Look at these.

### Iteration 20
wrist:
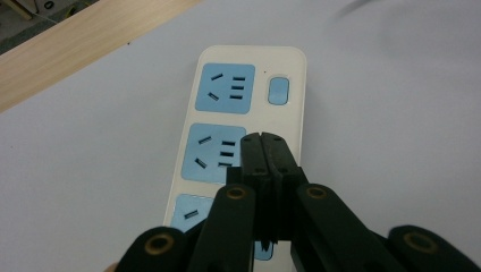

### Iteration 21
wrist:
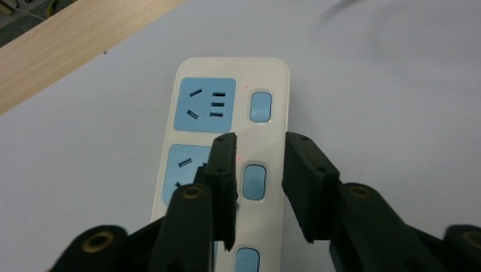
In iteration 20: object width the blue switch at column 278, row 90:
1.2cm
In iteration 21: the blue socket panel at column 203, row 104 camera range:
14.6cm
